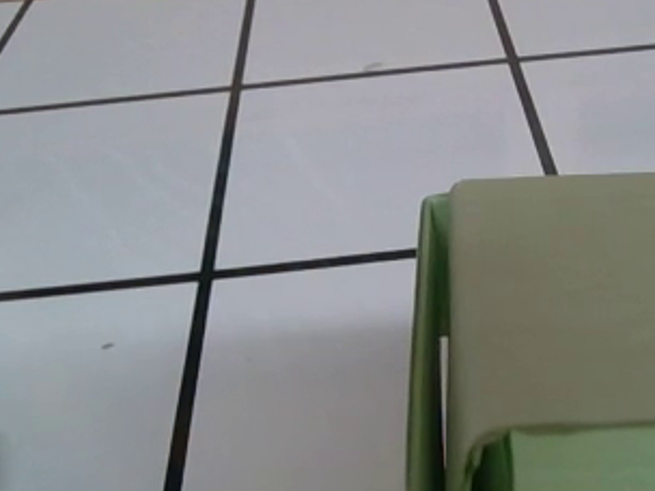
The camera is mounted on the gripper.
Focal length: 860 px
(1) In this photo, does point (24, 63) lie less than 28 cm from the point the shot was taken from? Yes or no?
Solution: No.
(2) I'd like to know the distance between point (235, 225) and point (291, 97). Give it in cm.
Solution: Approximately 7.0 cm.
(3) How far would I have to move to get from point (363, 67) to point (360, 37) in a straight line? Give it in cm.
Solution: Approximately 2.4 cm.
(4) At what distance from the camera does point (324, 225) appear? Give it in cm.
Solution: Approximately 24.5 cm.
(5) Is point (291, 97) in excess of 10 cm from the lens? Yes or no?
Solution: Yes.
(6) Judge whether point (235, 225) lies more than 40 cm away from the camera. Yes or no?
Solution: No.
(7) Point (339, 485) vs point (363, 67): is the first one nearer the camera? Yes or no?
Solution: Yes.
